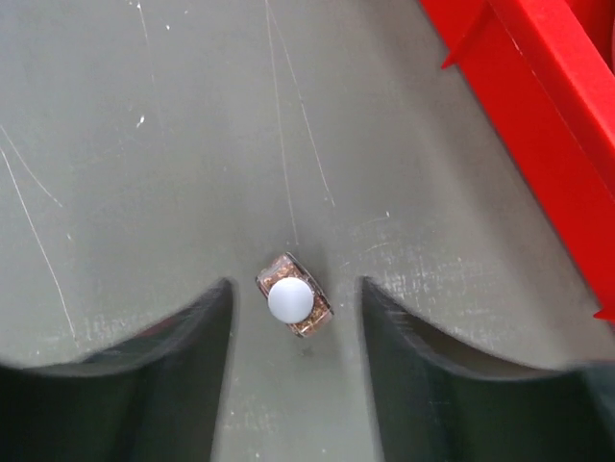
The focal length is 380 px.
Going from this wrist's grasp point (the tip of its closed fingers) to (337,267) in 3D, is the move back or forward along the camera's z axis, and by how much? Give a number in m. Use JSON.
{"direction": "forward", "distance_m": 0.044}

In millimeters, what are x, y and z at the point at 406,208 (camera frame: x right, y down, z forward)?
(52, -13, 196)

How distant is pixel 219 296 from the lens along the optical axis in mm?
119

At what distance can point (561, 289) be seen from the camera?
0.192m

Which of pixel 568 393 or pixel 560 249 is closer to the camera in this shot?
pixel 568 393

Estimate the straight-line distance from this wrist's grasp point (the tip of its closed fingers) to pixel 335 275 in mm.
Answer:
47

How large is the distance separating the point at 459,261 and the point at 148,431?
167 mm

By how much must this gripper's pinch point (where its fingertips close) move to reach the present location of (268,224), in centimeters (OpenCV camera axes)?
(-1.6, -2.5, 4.6)

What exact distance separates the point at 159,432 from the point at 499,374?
0.203ft

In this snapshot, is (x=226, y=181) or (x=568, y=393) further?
(x=226, y=181)

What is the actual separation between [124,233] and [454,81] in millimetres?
193

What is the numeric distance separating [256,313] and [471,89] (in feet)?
0.542

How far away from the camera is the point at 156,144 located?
19.9 centimetres

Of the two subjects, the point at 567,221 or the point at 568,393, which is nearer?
the point at 568,393

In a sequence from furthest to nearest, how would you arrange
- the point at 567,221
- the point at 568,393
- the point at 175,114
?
the point at 175,114 → the point at 567,221 → the point at 568,393

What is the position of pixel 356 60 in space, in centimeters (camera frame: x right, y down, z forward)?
(2.7, -9.5, 20.5)

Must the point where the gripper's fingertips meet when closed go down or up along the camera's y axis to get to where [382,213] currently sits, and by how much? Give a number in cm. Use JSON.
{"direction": "up", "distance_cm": 3.1}

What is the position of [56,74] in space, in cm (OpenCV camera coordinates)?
(-13.7, -8.7, 20.3)

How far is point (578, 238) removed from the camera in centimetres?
17.4

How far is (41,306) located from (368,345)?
0.168m

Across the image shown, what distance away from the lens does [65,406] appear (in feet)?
0.154

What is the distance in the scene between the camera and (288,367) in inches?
7.38

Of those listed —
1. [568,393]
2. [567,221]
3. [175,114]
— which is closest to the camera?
[568,393]

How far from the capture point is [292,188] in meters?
0.197

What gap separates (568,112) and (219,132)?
15.5 centimetres

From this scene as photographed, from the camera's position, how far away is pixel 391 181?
0.648 feet

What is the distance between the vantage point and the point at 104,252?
19.3 cm
